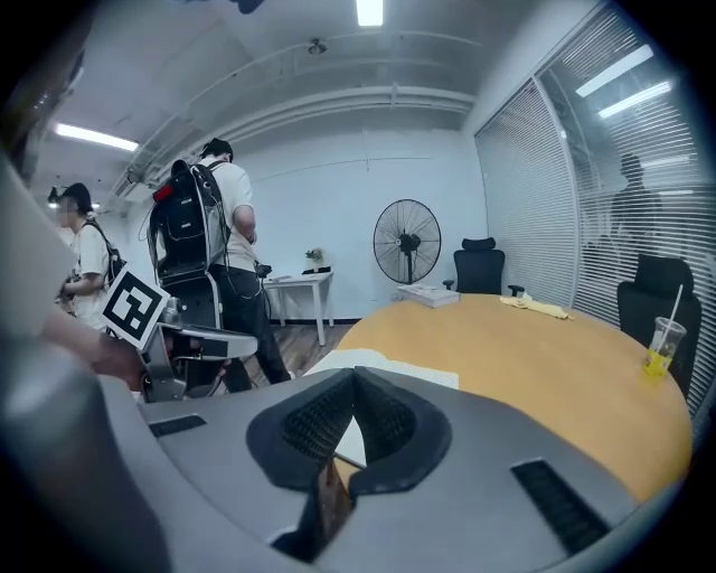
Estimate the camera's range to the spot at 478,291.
about 142.0 centimetres
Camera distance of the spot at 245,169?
about 199.1 centimetres
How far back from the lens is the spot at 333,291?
about 221.1 centimetres
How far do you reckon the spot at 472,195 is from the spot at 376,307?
about 189.2 centimetres
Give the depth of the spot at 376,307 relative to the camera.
about 219.1 centimetres
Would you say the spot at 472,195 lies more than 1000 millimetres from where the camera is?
yes
